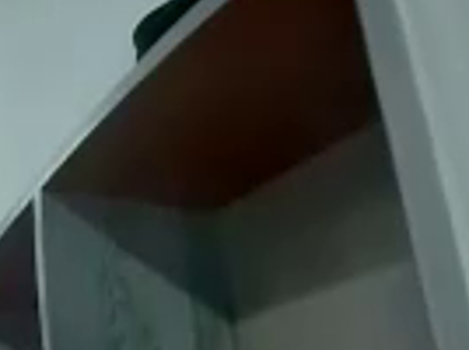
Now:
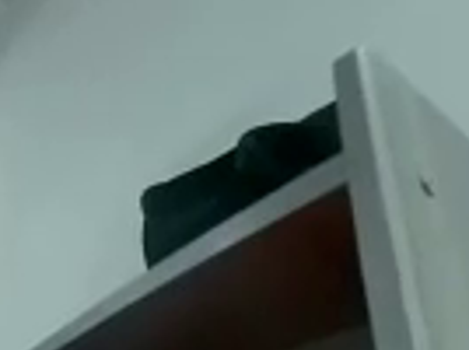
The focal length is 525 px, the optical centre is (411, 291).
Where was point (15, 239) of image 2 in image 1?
[10, 131]
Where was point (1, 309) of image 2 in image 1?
[2, 202]
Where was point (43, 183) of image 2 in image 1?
[33, 70]
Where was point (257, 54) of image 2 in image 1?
out of view
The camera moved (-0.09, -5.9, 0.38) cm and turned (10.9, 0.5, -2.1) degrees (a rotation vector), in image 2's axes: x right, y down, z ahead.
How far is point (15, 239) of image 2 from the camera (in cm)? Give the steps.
Match in image 1: (10, 131)
Lens distortion: too large to triangulate
Depth by eye ≈ 74.8 cm
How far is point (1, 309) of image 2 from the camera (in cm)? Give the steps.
Match in image 1: (2, 202)
Lens distortion: too large to triangulate
Depth by eye ≈ 72.6 cm
